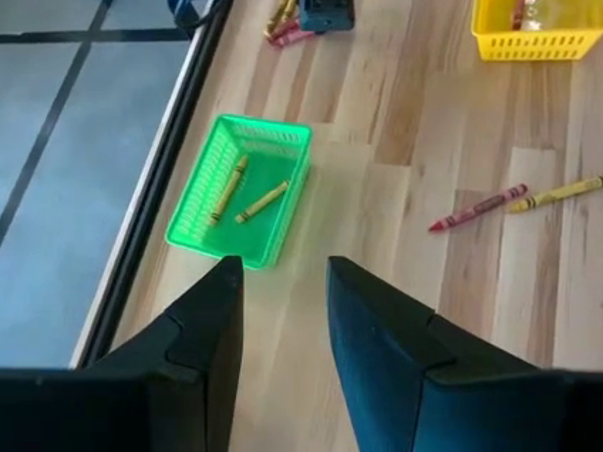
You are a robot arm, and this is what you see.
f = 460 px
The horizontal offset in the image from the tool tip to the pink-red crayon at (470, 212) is one hundred ninety-four millimetres right.
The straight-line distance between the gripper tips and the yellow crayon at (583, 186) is four hundred five millimetres.
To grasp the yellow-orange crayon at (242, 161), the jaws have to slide left.
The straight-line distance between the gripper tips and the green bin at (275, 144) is three hundred ninety-nine millimetres.
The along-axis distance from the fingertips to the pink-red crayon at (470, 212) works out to two hundred ninety-eight millimetres.
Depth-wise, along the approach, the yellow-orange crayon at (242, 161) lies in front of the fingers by four hundred twelve millimetres.
